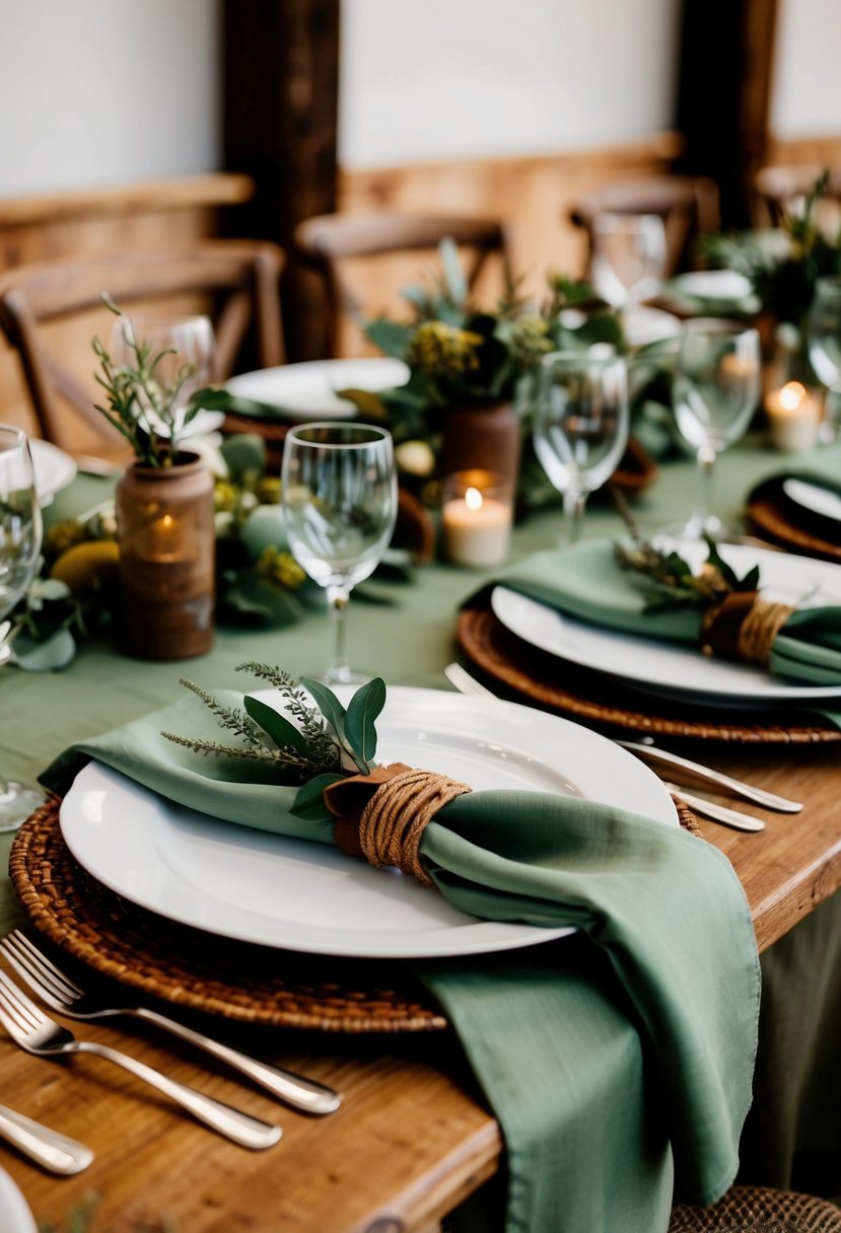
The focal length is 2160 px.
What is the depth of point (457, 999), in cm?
91.8
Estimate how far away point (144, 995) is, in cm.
94.5
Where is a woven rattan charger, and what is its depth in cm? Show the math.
Pixel: (206, 956)
Opposite edges: (18, 896), (442, 1020)
Size in the image = √((442 − 18)² + (1020 − 896)²) = 442 px
Real size ≈ 19.4 cm
Depth = focal length × real size / size in the image = 2160 × 19.4 / 442 = 94.8 cm
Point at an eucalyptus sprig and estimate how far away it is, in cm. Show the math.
Pixel: (297, 731)
Opposite edges: (161, 734), (373, 741)
Size in the image = √((373 − 161)² + (741 − 734)²) = 212 px
Real size ≈ 10.2 cm
Depth = focal length × real size / size in the image = 2160 × 10.2 / 212 = 103.9 cm
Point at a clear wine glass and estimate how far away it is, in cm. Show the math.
Pixel: (338, 514)
Opposite edges: (336, 423), (341, 682)
Size in the image = √((341 − 336)² + (682 − 423)²) = 259 px
Real size ≈ 14.6 cm
Depth = focal length × real size / size in the image = 2160 × 14.6 / 259 = 121.8 cm
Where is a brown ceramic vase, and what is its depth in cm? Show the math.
Pixel: (166, 559)
Opposite edges: (164, 657), (179, 455)
Size in the image = √((179 − 164)² + (657 − 455)²) = 203 px
Real size ≈ 12.1 cm
Depth = focal length × real size / size in the image = 2160 × 12.1 / 203 = 128.7 cm
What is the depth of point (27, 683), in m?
1.26
